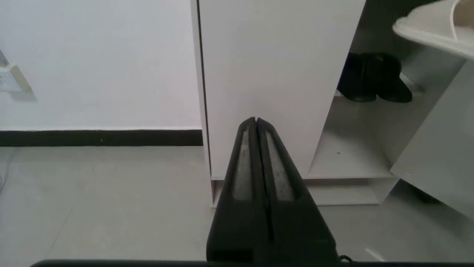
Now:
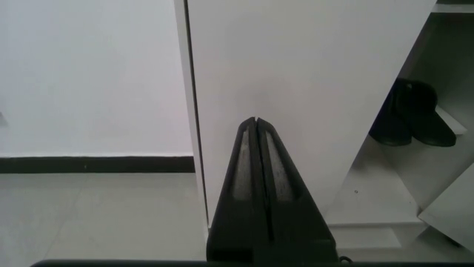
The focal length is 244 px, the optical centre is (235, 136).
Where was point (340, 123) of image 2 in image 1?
[315, 76]
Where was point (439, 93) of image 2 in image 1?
[403, 62]
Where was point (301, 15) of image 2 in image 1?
out of view
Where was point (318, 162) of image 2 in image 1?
[301, 113]
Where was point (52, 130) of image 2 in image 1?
[73, 104]
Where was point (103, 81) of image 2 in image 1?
[121, 59]
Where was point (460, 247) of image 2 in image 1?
[429, 202]
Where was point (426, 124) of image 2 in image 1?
[389, 86]
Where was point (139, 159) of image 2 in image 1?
[149, 132]
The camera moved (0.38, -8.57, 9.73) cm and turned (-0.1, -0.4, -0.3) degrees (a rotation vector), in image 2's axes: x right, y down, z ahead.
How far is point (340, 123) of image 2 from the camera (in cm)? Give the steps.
Match in image 1: (315, 76)
Lens distortion: small
Without the rotation = (315, 76) rotated by (0.1, 0.4, 0.3) degrees = (317, 76)
Shift in y = 76 - 123 = -47 px
Pixels from centre = 76 - 136 = -60 px
Depth = (focal length × move down - pixels from centre × move ahead) / shift = (244 × (-8.57) - (-60) × 9.73) / (-47) = (-2091.08 - (-583.8)) / (-47) = -1507.28 / (-47) = 32.1 cm
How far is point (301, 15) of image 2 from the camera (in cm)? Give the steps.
Match in image 1: out of view, so can't triangulate
Depth ≈ 23.0 cm
